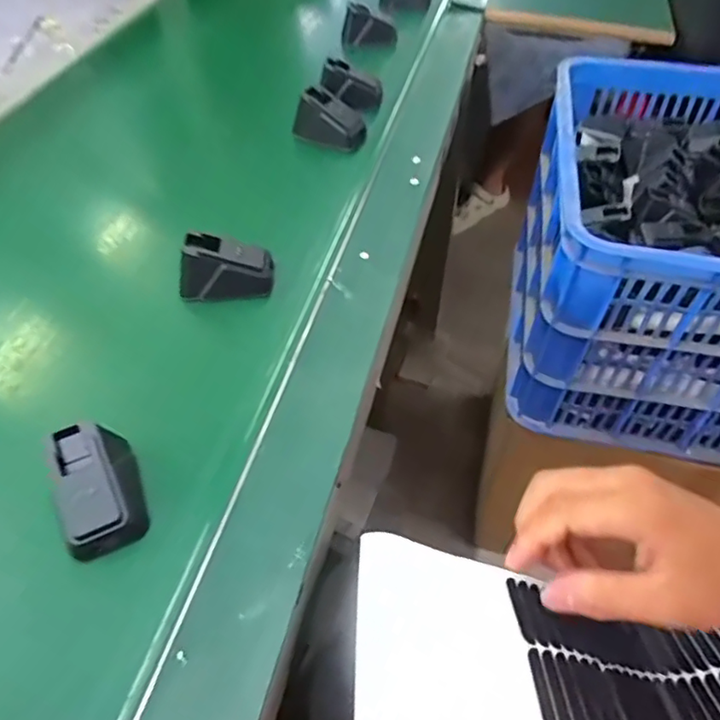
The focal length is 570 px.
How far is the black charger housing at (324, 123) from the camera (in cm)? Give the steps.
Edges: (296, 109), (366, 131)
Physical span ≈ 7.1 cm
Span in pixels = √((366 − 296)² + (131 − 109)²) = 73 px
Depth = focal length × physical span ÷ span in pixels = 570 × 7.1 ÷ 73 = 55.4 cm
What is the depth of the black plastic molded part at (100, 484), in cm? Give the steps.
Edges: (82, 423), (110, 552)
Physical span ≈ 7.1 cm
Span in pixels = √((110 − 82)² + (552 − 423)²) = 132 px
Depth = focal length × physical span ÷ span in pixels = 570 × 7.1 ÷ 132 = 30.7 cm
